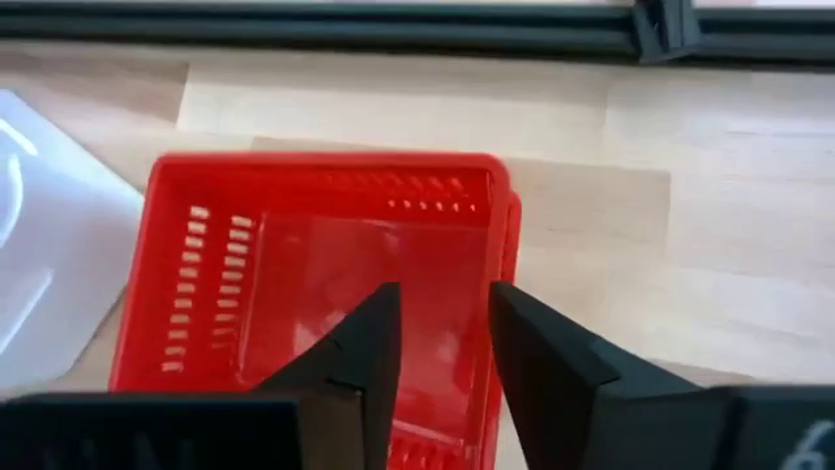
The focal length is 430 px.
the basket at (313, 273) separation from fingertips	13.8 centimetres.
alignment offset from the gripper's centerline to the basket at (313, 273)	Left 6.5 centimetres and down 4.6 centimetres.
